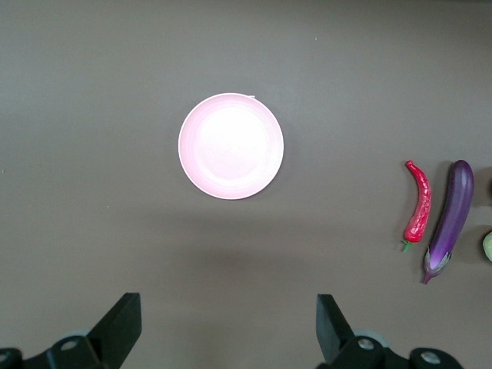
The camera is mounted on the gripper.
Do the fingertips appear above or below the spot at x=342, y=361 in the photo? Above
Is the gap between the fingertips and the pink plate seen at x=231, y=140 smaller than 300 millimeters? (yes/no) No
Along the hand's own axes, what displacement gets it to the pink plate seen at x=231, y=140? Left by 22 millimeters, up by 117 millimeters and forward by 418 millimeters
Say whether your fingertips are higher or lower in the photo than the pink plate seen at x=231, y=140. Lower
